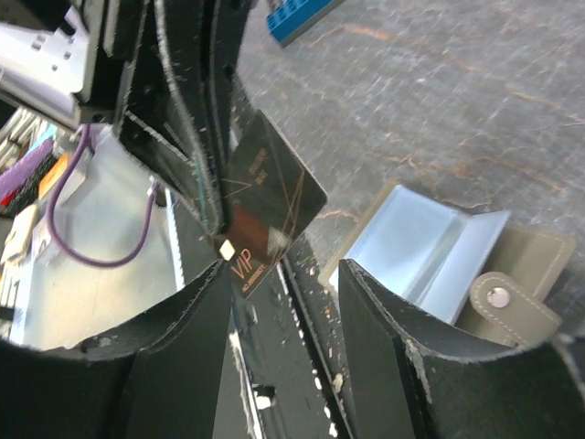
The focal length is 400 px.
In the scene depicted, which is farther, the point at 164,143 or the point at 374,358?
the point at 164,143

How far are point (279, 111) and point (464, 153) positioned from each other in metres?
0.23

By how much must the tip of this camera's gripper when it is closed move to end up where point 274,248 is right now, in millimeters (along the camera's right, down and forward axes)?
(-5, -4, 33)

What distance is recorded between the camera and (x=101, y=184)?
0.66m

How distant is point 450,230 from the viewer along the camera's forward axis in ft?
0.88

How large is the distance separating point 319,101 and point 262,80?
0.12 meters

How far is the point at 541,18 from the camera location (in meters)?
0.31

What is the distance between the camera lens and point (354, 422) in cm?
27.0

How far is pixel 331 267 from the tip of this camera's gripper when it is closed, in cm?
17.8

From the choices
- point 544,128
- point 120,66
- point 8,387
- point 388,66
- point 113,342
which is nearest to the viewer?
point 8,387

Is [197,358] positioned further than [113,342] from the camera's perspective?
Yes

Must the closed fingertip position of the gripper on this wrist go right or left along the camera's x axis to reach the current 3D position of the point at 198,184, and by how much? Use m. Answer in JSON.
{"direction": "left", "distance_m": 0.045}

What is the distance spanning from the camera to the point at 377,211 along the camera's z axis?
316 millimetres

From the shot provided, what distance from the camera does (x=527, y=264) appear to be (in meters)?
0.21

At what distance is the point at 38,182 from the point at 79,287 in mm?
342

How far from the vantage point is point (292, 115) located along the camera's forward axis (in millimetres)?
441

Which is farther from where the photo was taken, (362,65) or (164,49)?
(362,65)

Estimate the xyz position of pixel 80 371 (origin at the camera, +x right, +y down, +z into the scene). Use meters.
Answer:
(-0.024, 0.017, 0.044)

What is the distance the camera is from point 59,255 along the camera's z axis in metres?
0.65

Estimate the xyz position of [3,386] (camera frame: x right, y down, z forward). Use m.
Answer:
(-0.026, 0.015, 0.035)

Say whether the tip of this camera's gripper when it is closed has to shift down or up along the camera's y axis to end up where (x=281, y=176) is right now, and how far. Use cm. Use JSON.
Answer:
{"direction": "up", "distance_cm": 3.6}

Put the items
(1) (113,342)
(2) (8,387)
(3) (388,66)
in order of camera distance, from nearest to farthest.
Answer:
(2) (8,387)
(1) (113,342)
(3) (388,66)

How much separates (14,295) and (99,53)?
66.9 centimetres

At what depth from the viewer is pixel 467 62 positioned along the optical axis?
33.2 cm

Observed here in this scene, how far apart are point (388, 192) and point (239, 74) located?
0.31 meters

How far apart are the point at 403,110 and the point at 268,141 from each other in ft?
0.73

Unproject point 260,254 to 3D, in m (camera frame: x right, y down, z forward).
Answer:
(-0.015, 0.017, 0.190)
